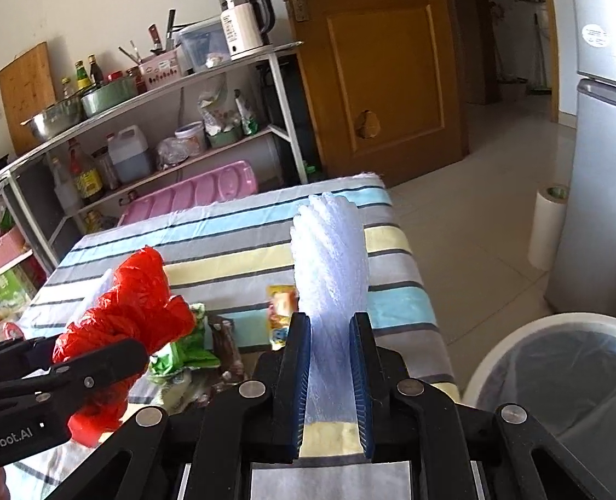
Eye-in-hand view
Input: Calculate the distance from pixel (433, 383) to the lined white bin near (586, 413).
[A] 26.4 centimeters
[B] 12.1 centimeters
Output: A
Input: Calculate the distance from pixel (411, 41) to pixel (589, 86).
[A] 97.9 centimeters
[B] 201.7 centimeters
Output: A
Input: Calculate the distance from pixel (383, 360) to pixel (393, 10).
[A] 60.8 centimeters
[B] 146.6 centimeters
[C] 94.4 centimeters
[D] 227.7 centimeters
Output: B
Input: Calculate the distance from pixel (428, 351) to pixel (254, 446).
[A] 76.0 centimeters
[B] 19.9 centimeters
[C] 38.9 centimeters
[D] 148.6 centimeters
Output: B
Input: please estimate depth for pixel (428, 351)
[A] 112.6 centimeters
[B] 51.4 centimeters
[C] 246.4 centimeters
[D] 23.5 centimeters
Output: D
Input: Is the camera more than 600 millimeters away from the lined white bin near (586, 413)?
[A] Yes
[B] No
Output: B
